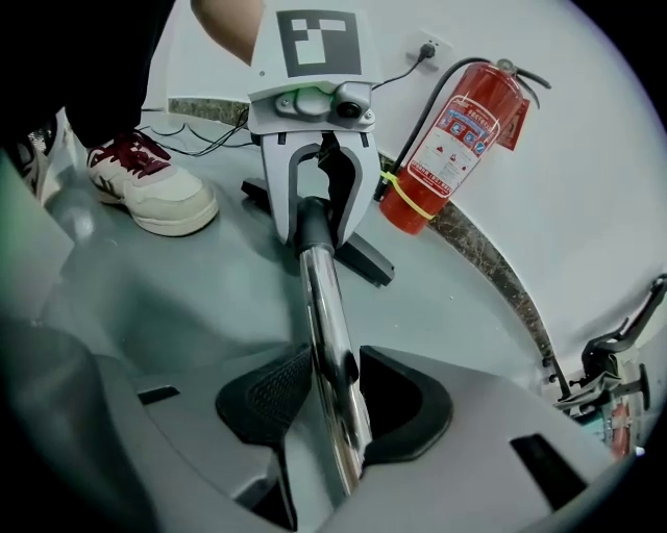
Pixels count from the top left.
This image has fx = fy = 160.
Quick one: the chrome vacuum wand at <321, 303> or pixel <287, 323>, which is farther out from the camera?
Pixel <287, 323>.
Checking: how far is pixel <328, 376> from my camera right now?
93 mm.
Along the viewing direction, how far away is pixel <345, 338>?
103 mm.
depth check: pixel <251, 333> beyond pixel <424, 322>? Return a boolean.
False
